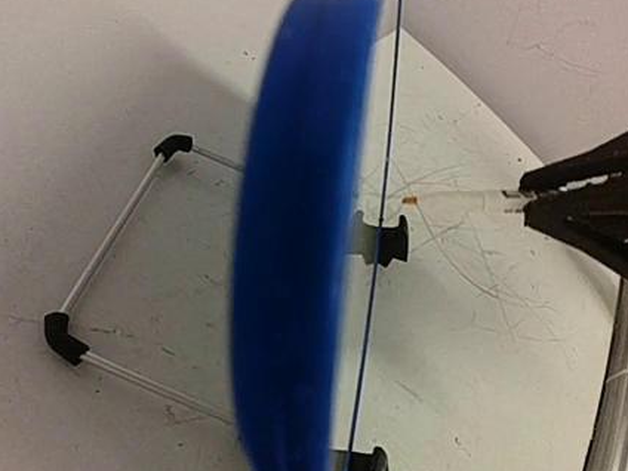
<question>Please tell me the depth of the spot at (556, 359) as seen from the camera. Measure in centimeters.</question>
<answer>38.1 cm</answer>
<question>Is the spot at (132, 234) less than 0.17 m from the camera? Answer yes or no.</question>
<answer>no</answer>
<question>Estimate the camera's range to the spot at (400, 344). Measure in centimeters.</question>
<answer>30.4 cm</answer>
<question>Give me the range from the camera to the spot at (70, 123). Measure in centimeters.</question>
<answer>27.9 cm</answer>
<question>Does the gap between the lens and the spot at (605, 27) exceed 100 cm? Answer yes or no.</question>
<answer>no</answer>
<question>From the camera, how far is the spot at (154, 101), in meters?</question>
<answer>0.328 m</answer>
